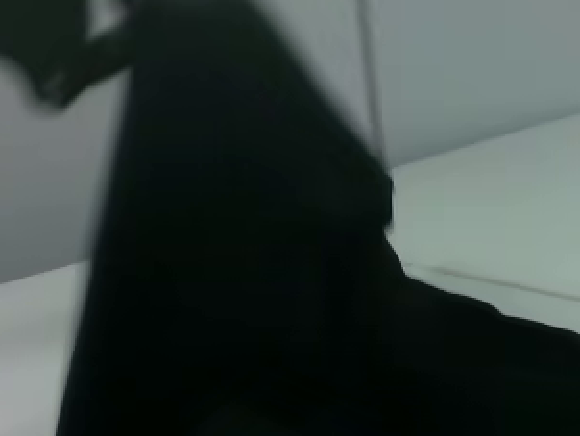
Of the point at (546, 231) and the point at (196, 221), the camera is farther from the point at (546, 231).
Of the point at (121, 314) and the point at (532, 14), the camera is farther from the point at (532, 14).
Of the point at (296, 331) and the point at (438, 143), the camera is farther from the point at (438, 143).
